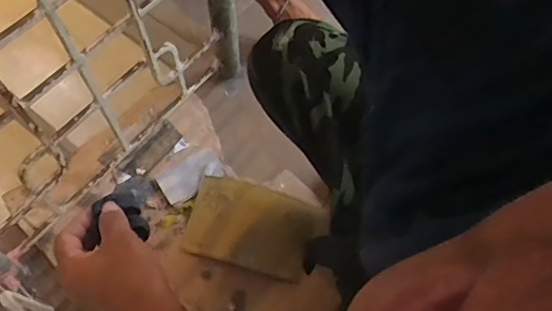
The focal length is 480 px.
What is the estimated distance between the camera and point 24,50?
51.21 inches

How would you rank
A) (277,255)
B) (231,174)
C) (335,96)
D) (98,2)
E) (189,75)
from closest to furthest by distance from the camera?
(335,96)
(277,255)
(231,174)
(189,75)
(98,2)

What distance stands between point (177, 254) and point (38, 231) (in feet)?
0.820

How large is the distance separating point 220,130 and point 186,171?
0.407 feet

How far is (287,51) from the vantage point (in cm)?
58.3

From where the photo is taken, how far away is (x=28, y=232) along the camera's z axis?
0.856m

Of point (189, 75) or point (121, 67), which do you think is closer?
point (189, 75)

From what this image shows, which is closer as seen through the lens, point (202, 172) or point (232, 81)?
point (202, 172)

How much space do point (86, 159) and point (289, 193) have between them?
40.6 centimetres

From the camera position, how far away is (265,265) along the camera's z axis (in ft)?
2.744

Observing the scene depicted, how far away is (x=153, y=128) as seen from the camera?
3.131 feet

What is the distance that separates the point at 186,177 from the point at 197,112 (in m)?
0.161

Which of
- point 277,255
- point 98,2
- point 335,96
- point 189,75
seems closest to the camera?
point 335,96

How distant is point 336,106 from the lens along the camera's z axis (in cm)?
57.4

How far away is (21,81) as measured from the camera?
1.326 meters

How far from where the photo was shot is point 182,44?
1.122 metres

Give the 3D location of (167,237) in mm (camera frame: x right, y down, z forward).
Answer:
(-195, 147, 869)

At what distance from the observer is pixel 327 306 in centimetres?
82.3

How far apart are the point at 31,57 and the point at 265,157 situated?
76.2 centimetres

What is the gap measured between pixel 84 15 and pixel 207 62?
549 mm

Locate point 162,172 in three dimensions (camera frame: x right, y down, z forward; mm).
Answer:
(-215, 32, 920)

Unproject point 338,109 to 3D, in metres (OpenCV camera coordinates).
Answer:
(0.075, -0.055, 0.575)

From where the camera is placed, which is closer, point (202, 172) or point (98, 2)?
point (202, 172)
